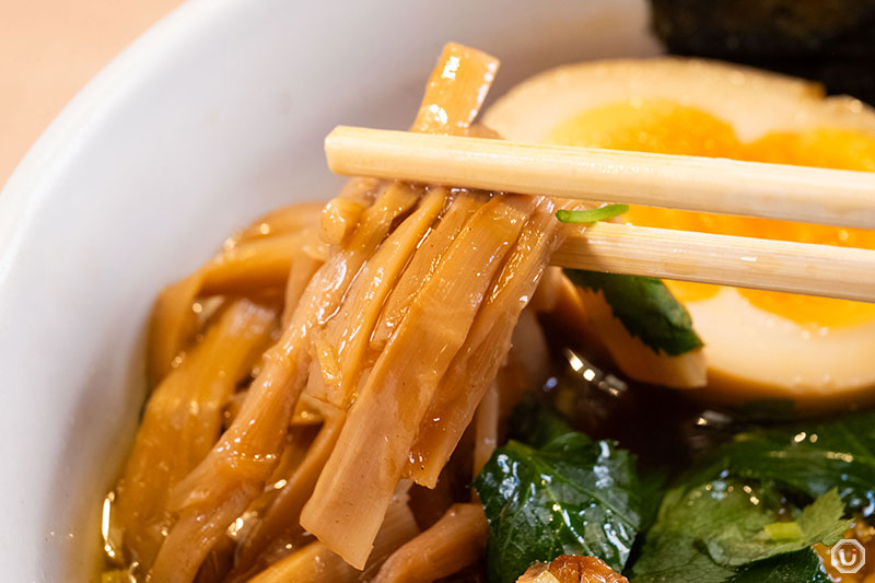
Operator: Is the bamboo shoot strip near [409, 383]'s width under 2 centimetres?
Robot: Yes.
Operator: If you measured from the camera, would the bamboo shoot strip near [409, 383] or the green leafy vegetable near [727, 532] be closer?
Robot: The bamboo shoot strip.
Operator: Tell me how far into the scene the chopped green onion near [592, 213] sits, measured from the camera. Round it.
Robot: 15 centimetres.
